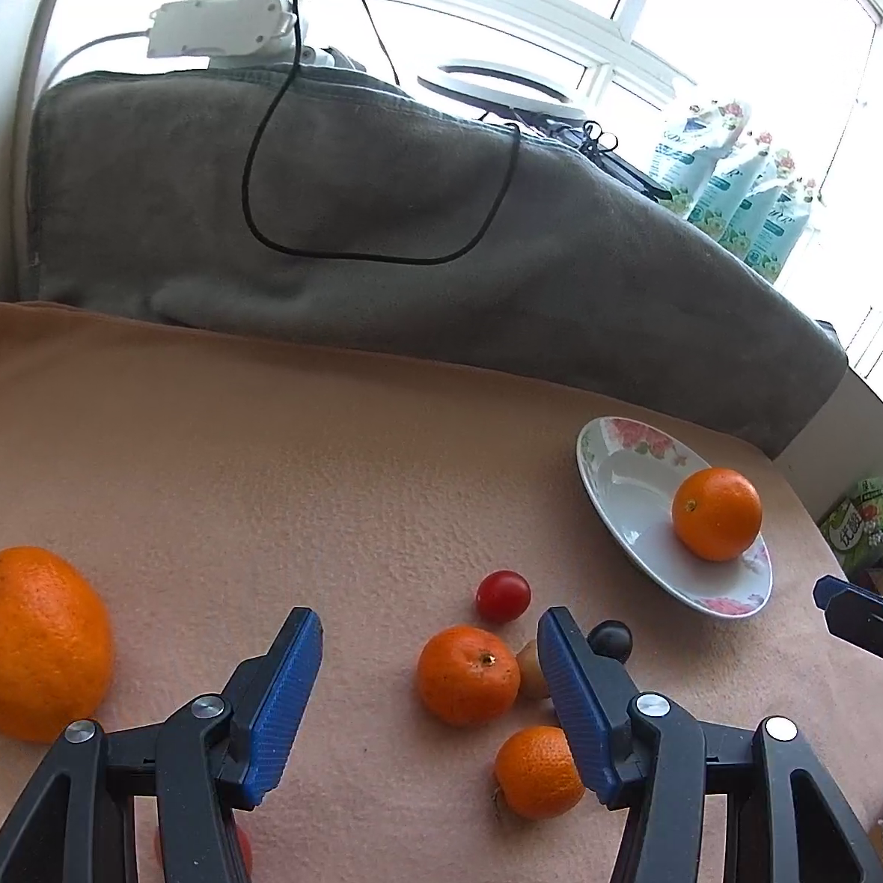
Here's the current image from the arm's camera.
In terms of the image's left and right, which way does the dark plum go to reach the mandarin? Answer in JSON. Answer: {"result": "left"}
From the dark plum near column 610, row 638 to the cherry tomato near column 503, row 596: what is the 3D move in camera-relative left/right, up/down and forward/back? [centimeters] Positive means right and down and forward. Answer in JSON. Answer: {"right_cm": -5.4, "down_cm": -2.4, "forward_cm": -0.2}
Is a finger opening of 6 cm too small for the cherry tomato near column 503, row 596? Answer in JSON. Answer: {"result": false}
